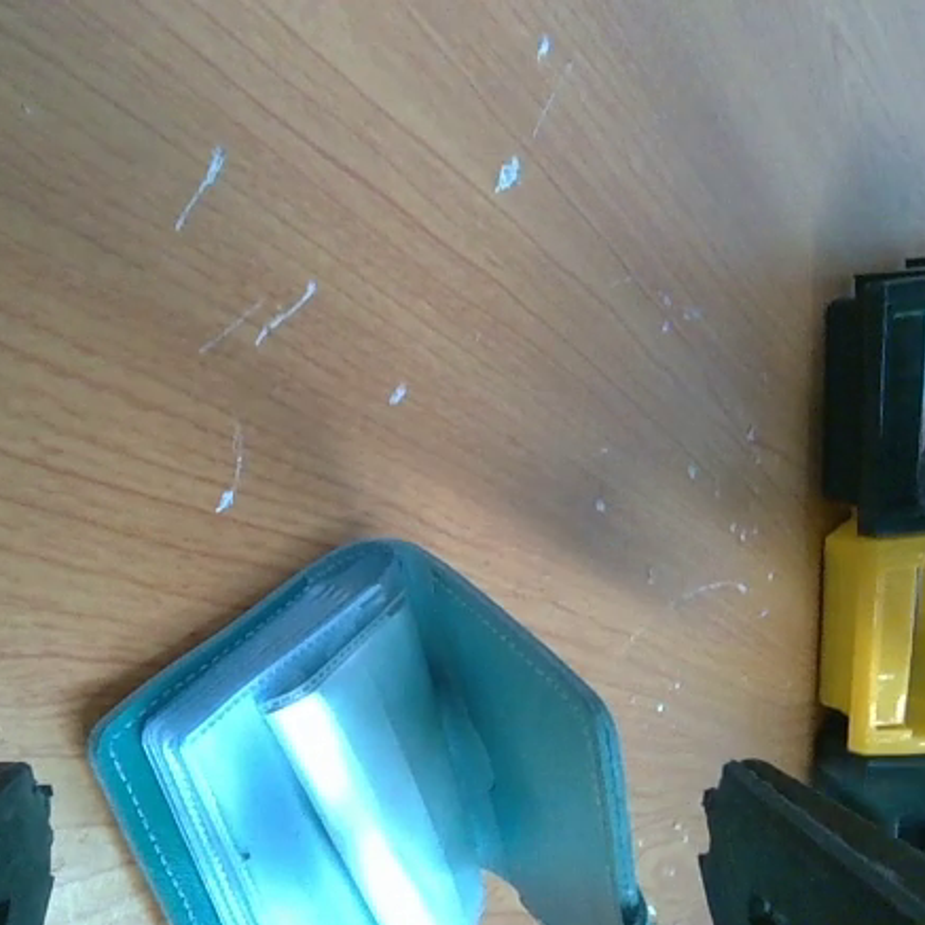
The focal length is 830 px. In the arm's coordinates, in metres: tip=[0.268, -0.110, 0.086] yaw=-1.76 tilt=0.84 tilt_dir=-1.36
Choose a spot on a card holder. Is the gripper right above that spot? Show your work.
Card holder: pixel (475, 750)
Spot straight below the gripper: (70, 667)
Gap right in the picture ~ 0.076 m
Gap up in the picture ~ -0.029 m
Picture right, in the arm's axes = (cos(yaw), sin(yaw)) = (cos(-1.76), sin(-1.76)) = (-0.188, -0.982)
Picture up, in the arm's axes = (-sin(yaw), cos(yaw)) = (0.982, -0.188)
Move = gap right * picture right + gap up * picture up = 0.076 * (-0.188, -0.982) + (-0.029) * (0.982, -0.188) = (-0.043, -0.069) m
Goal = tip + move = (0.268, -0.110) + (-0.043, -0.069) = (0.225, -0.179) m
Length of the move = sqrt((-0.043)**2 + (-0.069)**2) = 0.081 m
Lined up (within 0.02 m)? 0.081 >= 0.02, so no
